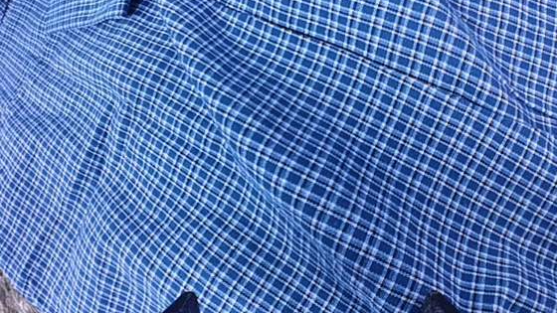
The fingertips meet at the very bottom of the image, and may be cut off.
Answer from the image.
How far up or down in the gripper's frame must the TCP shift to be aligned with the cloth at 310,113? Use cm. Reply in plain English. The up/down offset of the cloth at 310,113 from the tool axis, in the gripper's frame, is 3.9 centimeters up.
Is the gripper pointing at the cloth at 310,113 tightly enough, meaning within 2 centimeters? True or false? false
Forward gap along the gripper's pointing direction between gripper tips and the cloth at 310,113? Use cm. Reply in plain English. Along where the gripper points, the separation between its tips and the cloth at 310,113 is 6.2 centimeters.
